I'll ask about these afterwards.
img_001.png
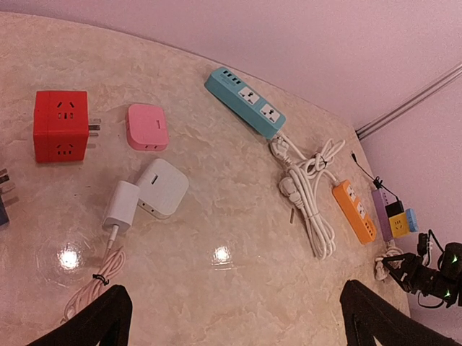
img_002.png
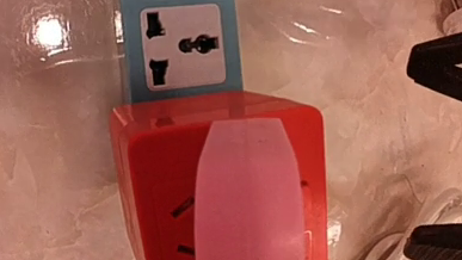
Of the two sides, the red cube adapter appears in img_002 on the left.
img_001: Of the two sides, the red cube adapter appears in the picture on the left.
